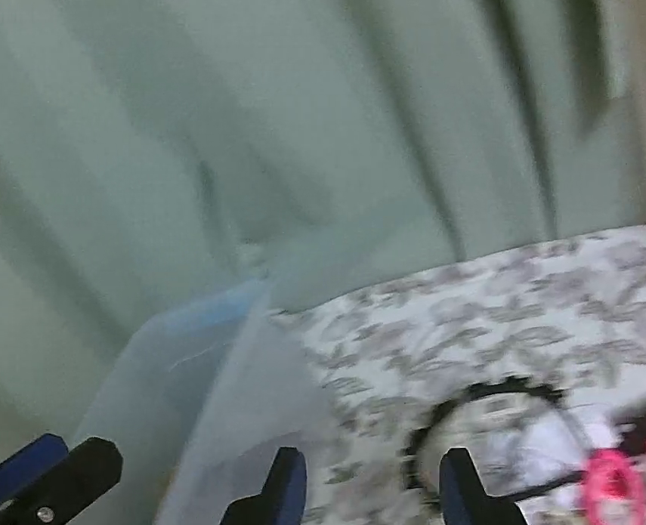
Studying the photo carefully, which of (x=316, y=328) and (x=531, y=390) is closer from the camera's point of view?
(x=531, y=390)

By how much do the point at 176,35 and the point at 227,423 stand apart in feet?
1.219

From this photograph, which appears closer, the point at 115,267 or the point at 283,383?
the point at 283,383

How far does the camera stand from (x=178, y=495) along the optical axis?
0.853 ft

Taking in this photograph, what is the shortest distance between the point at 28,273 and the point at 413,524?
1.553 feet

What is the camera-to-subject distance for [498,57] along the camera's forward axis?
1.227 feet

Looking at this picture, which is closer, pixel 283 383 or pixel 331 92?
pixel 283 383

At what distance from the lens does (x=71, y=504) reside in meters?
0.115

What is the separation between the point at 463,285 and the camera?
53.7 cm

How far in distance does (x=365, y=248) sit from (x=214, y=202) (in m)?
0.207

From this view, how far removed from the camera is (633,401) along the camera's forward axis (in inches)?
11.99

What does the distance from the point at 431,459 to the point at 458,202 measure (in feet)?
0.941

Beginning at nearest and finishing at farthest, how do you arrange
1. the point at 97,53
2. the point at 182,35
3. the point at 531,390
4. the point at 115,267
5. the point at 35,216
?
1. the point at 531,390
2. the point at 182,35
3. the point at 97,53
4. the point at 35,216
5. the point at 115,267

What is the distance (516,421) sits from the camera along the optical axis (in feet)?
0.958

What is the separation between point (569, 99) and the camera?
1.244 feet

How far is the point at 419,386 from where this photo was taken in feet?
1.466

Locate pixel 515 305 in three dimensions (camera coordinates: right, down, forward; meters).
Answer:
(0.206, 0.042, 0.467)

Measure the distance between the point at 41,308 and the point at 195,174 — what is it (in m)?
0.250

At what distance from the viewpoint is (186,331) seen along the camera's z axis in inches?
19.45

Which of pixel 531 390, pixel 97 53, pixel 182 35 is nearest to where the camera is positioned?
pixel 531 390

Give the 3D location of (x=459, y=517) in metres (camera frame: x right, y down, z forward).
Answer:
(0.029, 0.054, 0.086)

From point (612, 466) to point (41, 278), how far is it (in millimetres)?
584

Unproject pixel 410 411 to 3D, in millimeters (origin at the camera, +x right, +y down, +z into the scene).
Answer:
(84, 143, 426)
